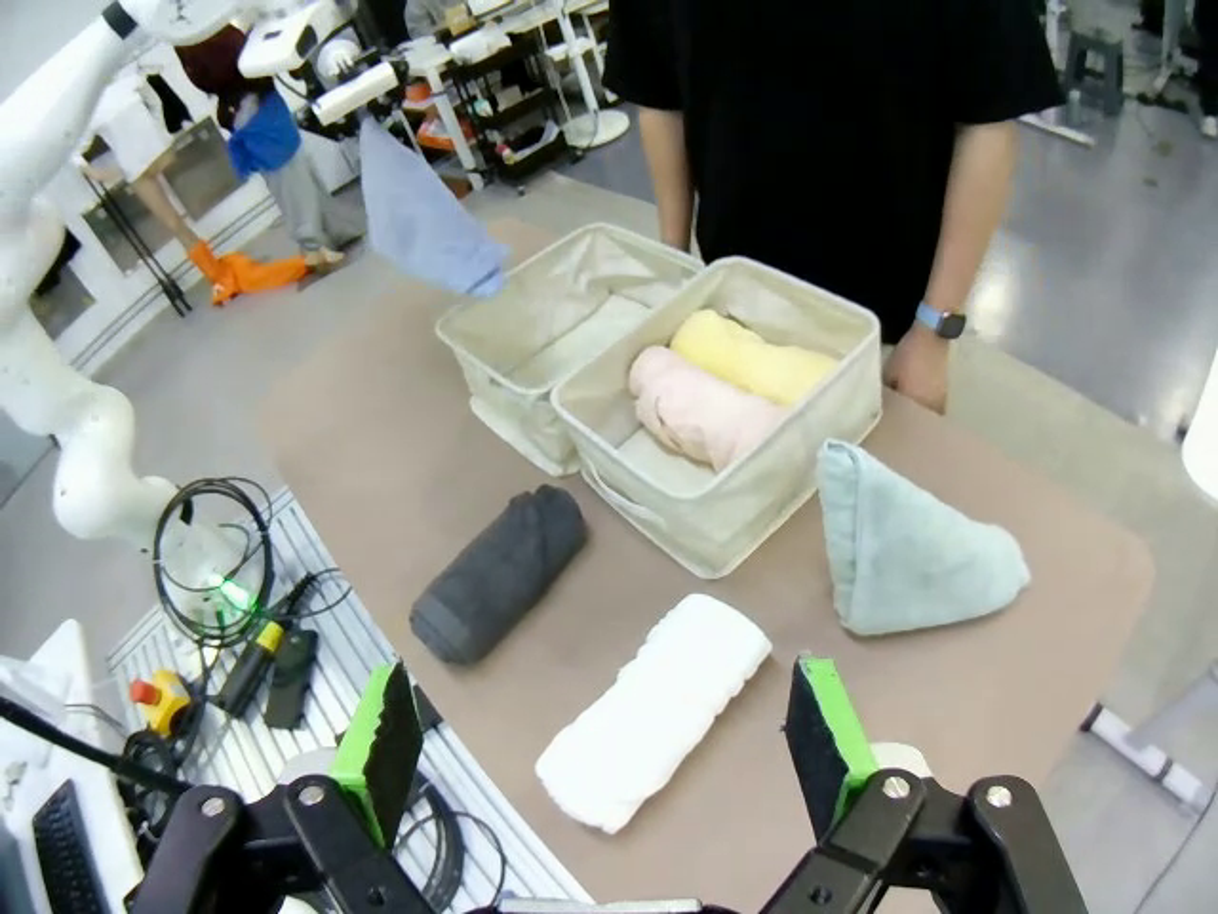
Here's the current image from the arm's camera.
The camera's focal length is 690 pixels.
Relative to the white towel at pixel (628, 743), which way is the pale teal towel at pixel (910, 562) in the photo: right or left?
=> Right
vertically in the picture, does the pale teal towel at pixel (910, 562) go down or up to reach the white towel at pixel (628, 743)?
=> Down
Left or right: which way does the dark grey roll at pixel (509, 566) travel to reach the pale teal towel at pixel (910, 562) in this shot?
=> Right
